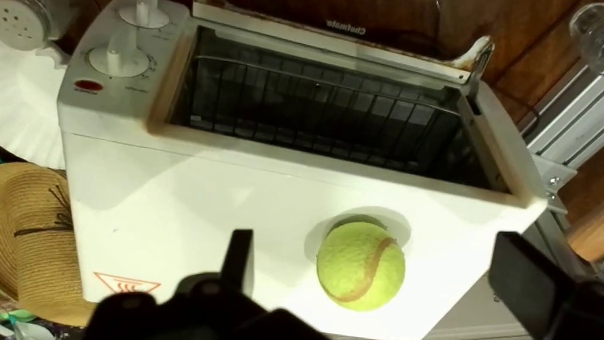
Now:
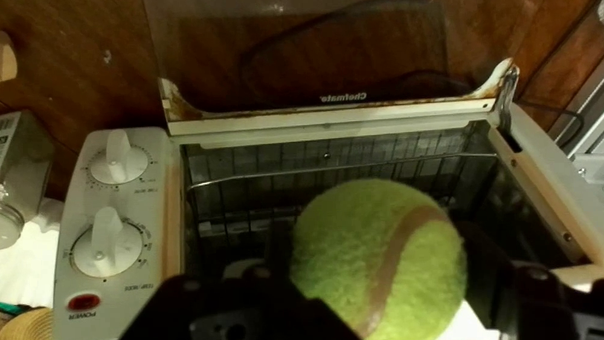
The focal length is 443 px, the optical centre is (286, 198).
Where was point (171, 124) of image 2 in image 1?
[196, 4]
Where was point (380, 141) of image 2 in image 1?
[366, 85]
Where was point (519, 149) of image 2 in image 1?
[479, 113]
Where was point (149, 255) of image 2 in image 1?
[152, 75]
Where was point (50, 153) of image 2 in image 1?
[82, 3]
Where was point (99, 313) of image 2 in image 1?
[100, 95]
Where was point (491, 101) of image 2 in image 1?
[467, 74]
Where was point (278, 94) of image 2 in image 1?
[292, 13]
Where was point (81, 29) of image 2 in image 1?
out of view
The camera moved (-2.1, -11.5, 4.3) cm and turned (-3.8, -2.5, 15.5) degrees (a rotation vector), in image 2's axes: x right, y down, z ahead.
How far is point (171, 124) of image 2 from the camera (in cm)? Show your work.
Match in image 1: (196, 4)
Lens distortion: small
Without the rotation = (196, 4) rotated by (3.8, 2.5, -15.5) degrees = (160, 0)
Disparity in y = 0 - 124 = -124 px
Pixels from centre = 0 - 198 = -198 px
Depth = (focal length * move down - pixels from centre * move ahead) / disparity = (443 * (-11.5) - (-198) * 4.3) / (-124) = (-5094.5 - (-851.4)) / (-124) = -4243.1 / (-124) = 34.2 cm
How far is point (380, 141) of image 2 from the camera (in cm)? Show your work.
Match in image 1: (366, 85)
Lens distortion: small
Without the rotation = (366, 85) rotated by (3.8, 2.5, -15.5) degrees = (350, 32)
Disparity in y = 32 - 141 = -109 px
Pixels from centre = 32 - 198 = -166 px
Depth = (focal length * move down - pixels from centre * move ahead) / disparity = (443 * (-11.5) - (-166) * 4.3) / (-109) = (-5094.5 - (-713.8)) / (-109) = -4380.7 / (-109) = 40.2 cm
